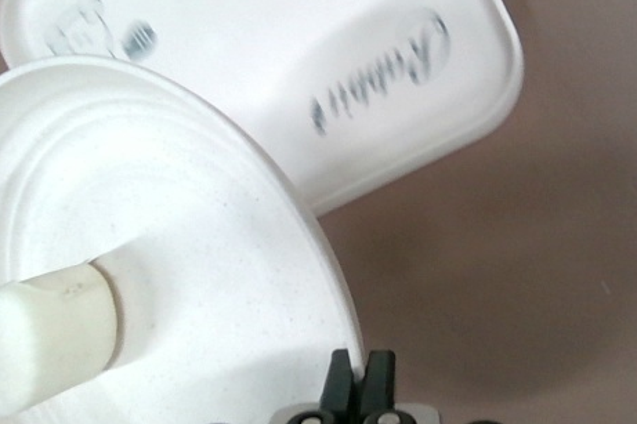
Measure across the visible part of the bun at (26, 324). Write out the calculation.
Physical span ≈ 4.0 cm
Edges: (9, 284), (57, 394)
Span in pixels = √((57 − 9)² + (394 − 284)²) = 120 px
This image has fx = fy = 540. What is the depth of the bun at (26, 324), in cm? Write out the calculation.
Depth = focal length × physical span ÷ span in pixels = 540 × 4.0 ÷ 120 = 18.0 cm
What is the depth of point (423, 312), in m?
0.283
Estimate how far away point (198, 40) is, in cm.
29.9
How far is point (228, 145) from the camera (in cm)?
15.5
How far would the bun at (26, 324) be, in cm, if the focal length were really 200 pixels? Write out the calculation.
Depth = focal length × physical span ÷ span in pixels = 200 × 4.0 ÷ 120 = 6.7 cm
